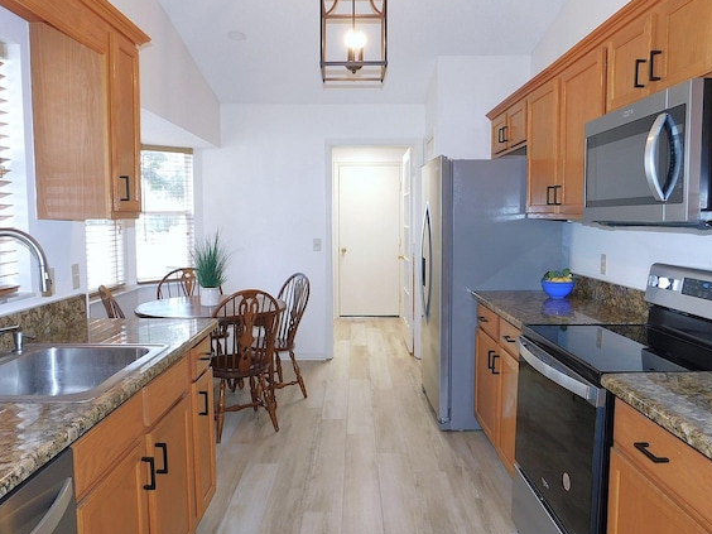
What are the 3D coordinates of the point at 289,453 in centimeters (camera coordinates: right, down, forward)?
(-38, 107, 290)

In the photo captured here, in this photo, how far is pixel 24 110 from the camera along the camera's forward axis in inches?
74.6

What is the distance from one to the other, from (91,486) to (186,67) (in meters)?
3.29

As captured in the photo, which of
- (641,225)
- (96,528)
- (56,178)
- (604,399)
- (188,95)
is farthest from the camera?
(188,95)

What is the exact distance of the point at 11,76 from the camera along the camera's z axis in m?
1.87

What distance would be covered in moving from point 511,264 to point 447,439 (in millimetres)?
1136

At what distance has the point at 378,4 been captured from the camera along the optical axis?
10.5ft

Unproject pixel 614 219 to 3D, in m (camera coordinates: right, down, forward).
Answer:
(0.98, -0.18, 1.93)

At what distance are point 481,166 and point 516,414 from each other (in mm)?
1483

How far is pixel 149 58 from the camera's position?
121 inches

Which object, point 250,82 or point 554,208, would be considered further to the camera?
point 250,82

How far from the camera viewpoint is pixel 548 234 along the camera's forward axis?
122 inches

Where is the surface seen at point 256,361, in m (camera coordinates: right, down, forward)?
(-0.64, 0.61, 3.28)

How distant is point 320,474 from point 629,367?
1715 millimetres

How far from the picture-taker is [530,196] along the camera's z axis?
9.68ft

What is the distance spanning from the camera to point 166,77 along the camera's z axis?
3.33 meters

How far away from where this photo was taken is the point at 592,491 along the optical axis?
1.55 metres

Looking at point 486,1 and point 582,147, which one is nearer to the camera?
point 582,147

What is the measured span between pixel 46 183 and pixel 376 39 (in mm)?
2529

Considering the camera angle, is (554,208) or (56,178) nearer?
(56,178)

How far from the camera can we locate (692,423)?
3.67 ft

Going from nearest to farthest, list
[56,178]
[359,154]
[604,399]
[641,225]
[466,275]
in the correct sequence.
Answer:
1. [604,399]
2. [56,178]
3. [641,225]
4. [466,275]
5. [359,154]

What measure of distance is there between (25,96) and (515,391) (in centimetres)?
239
